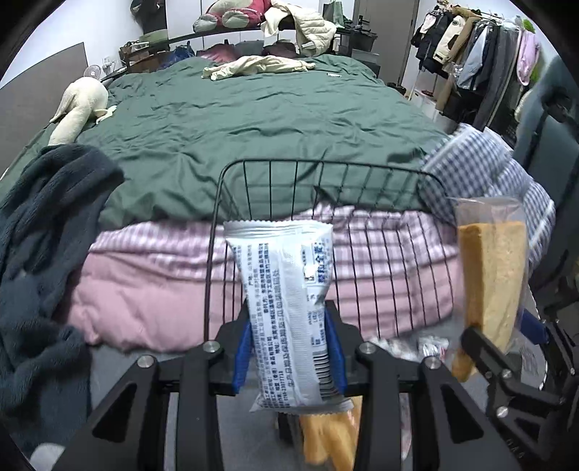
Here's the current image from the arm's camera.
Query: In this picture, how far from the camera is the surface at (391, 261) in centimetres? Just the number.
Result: 29.6
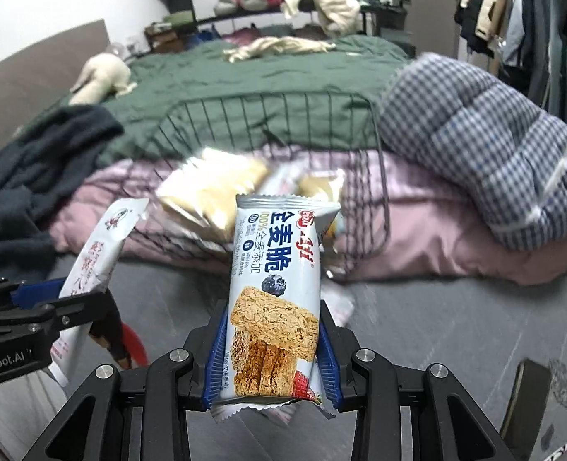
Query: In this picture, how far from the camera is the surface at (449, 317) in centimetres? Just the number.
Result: 26.3
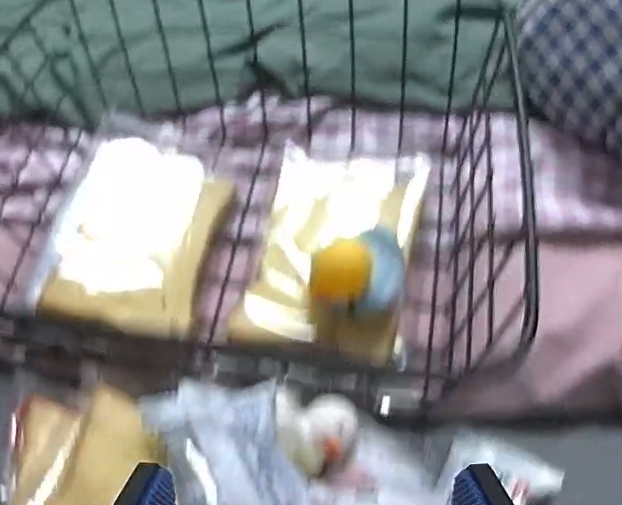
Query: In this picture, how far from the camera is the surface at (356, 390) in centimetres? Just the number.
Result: 26.1
